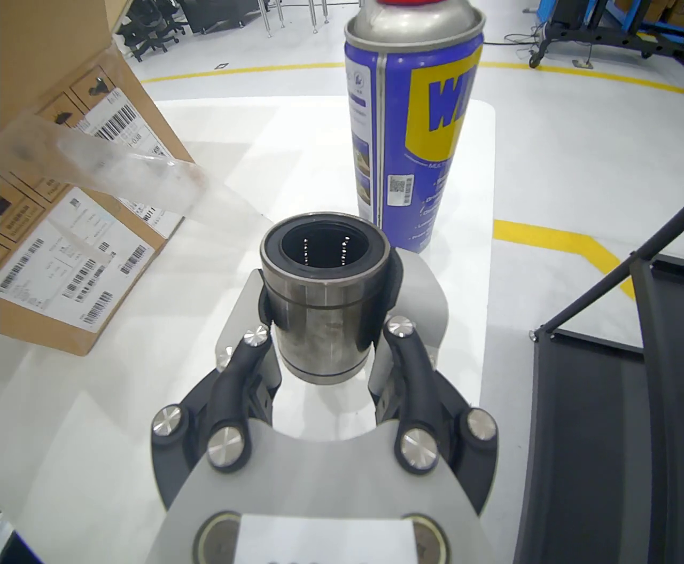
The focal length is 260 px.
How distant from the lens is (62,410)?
0.216m

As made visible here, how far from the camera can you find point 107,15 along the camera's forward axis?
0.190 metres

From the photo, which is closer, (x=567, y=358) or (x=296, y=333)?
(x=296, y=333)

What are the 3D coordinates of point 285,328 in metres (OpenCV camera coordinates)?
(-0.018, 0.023, 0.104)

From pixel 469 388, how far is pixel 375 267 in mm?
139

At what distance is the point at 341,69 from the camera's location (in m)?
2.000

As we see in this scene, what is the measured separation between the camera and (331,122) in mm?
356

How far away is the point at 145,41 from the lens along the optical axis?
338.3 cm

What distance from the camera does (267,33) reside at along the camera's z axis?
2.890m

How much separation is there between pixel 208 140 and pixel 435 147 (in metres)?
0.377

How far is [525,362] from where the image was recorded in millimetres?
708

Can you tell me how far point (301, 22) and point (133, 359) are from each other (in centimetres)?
407.8

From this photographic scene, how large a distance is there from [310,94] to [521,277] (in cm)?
184.9

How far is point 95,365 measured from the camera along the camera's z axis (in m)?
0.234

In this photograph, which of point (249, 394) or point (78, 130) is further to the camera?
point (78, 130)

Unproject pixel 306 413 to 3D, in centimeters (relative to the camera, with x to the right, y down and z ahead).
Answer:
(-1.7, 10.3, 18.3)

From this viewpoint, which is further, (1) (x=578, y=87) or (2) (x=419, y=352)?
(1) (x=578, y=87)

